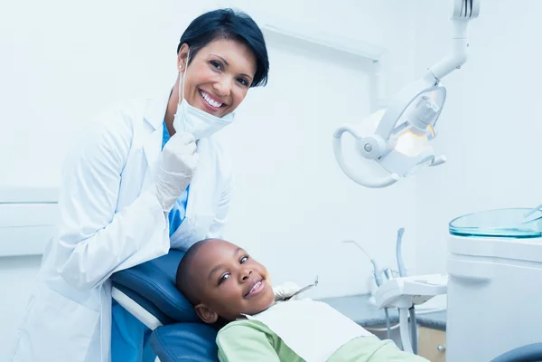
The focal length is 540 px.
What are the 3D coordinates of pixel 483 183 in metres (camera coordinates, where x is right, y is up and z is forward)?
(1.07, -0.01, 2.71)

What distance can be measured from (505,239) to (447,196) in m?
1.75

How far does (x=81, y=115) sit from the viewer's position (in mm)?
1891

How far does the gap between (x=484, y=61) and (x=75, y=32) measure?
1966 millimetres

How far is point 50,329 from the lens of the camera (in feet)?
4.25

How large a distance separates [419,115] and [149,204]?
0.66m

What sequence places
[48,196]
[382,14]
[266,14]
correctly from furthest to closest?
[382,14], [266,14], [48,196]

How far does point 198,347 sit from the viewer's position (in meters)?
1.14

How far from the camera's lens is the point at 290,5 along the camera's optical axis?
253cm

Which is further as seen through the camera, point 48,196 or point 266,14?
point 266,14

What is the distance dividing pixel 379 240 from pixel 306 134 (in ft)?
2.42

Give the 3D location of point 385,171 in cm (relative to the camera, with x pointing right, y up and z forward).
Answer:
(29, 2, 136)

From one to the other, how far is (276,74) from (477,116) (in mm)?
1081

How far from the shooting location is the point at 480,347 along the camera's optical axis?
3.88 ft

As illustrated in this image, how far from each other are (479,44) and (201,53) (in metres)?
1.87

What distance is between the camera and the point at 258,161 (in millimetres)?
2396

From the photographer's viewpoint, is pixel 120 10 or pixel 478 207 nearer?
pixel 120 10

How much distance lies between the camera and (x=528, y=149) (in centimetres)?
252

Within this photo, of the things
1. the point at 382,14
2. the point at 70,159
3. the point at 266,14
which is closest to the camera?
the point at 70,159

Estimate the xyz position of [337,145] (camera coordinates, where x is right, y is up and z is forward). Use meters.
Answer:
(0.17, 0.09, 1.36)

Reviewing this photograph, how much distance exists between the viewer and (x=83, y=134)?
51.2 inches

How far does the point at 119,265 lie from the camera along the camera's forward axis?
1.21 metres

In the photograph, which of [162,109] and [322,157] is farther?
[322,157]
